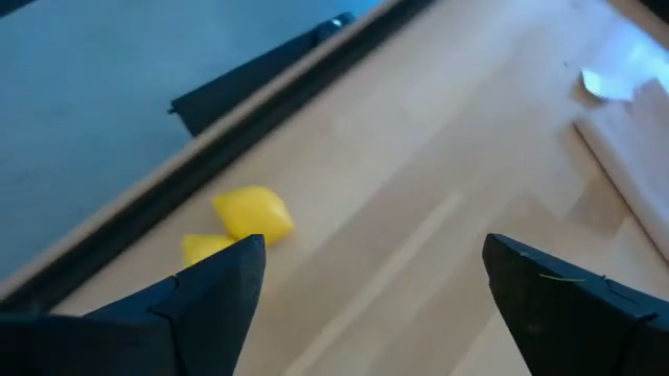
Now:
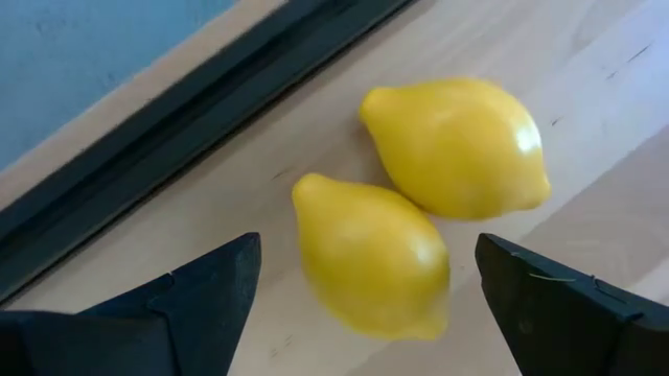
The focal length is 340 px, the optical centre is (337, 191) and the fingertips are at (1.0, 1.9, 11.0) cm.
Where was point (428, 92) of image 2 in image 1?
[238, 194]
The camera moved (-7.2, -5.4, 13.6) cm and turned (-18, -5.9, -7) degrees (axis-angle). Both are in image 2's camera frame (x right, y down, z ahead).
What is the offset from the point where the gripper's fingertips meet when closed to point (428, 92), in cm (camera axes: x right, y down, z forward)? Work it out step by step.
Match in image 1: (238, 194)
Lens distortion: small
With the camera's turn undone = (238, 194) rotated by (18, 5.9, 7) degrees = (278, 75)
Shift in x = 278 - 428 = -150 px
Pixels from centre = 278 - 337 = -59 px
Depth = (focal length * move right - pixels from centre * move ahead) / shift = (340 * (-7.2) - (-59) * 13.6) / (-150) = (-2448 - (-802.4)) / (-150) = -1645.6 / (-150) = 11.0 cm
Right of the camera = (x - centre x) * depth / focal length = (428 - 337) * 11.0 / 340 = 2.9 cm
Down from the camera = (y - centre y) * depth / focal length = (92 - 191) * 11.0 / 340 = -3.2 cm
From the fingertips = (right, down, depth) - fingertips = (2.9, -3.2, 11.0) - (1.0, 1.9, 11.0) = (1.9, -5.1, 0.0) cm
Between the fingers? no
